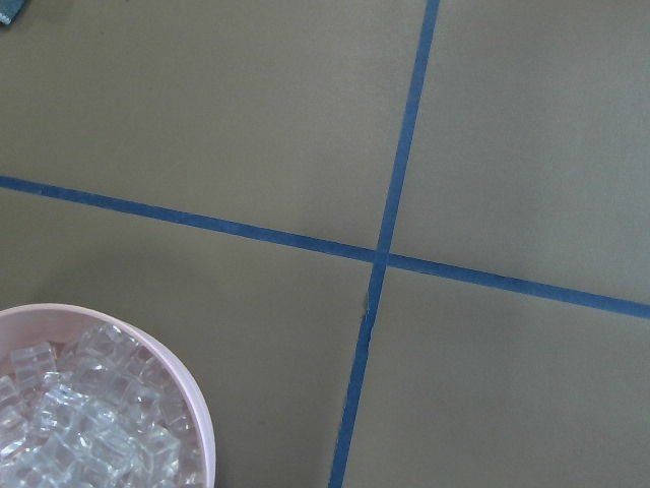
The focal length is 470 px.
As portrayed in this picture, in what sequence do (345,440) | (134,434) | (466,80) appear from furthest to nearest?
(466,80), (345,440), (134,434)

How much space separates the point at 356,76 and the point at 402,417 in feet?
0.89

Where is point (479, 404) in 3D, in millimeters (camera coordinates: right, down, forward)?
(112, 118, 343)

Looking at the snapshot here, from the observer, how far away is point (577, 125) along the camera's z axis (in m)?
0.37

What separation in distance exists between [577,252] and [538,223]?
0.04 m

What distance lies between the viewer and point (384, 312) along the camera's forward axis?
357mm

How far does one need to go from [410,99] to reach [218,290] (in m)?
0.22

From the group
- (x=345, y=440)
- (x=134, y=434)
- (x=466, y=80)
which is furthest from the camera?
(x=466, y=80)

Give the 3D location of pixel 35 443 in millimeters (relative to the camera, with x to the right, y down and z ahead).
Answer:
(-193, 133, 310)

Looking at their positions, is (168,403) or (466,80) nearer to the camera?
(168,403)

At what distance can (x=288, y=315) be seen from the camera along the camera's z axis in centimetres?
36.3

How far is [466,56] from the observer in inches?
15.01

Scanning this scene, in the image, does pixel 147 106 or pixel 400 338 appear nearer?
pixel 400 338

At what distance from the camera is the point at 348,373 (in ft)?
1.16

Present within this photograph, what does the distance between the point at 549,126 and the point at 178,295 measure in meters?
0.32

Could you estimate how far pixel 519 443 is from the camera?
1.106ft

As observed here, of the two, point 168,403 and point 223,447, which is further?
point 223,447

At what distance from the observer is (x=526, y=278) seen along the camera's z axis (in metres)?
0.35

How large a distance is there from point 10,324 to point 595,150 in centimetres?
42.9

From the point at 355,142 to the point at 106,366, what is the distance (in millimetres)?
244

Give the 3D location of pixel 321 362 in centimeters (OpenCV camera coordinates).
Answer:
(-0.4, 9.1, 35.6)

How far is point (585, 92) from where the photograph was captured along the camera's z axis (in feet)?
1.21

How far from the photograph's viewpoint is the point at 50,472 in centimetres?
29.6
